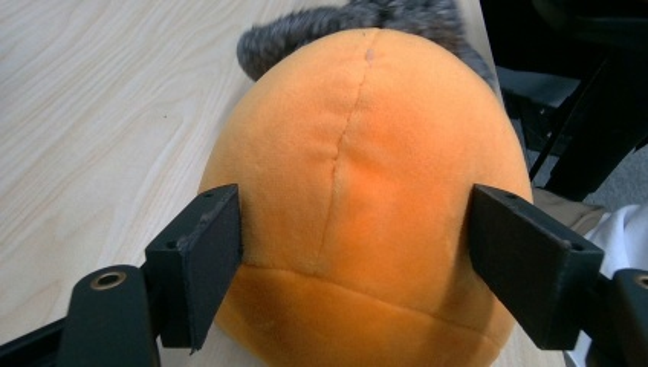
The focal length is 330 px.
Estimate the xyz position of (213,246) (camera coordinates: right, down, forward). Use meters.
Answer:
(-0.025, 0.015, 0.075)

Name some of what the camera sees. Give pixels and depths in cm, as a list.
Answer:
- plush ball (359, 176): 8.8 cm

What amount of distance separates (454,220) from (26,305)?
6.85 inches

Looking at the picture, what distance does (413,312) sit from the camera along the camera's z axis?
0.287 feet

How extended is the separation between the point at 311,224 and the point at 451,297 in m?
0.043

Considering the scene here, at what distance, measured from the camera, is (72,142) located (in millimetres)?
193

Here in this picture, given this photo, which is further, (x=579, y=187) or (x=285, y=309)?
(x=579, y=187)

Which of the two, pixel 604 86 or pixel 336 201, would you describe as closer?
pixel 336 201

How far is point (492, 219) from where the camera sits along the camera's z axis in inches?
3.27

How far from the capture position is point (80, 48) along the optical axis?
0.246m

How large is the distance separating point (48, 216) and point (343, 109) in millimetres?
165

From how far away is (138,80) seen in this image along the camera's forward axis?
232 mm

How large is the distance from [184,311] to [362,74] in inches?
2.88

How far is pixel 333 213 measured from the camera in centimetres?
8.7

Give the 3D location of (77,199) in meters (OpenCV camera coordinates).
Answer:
(-0.128, 0.009, 0.172)

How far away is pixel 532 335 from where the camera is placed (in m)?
0.070

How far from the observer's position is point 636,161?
47.99 inches

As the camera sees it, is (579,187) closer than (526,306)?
No
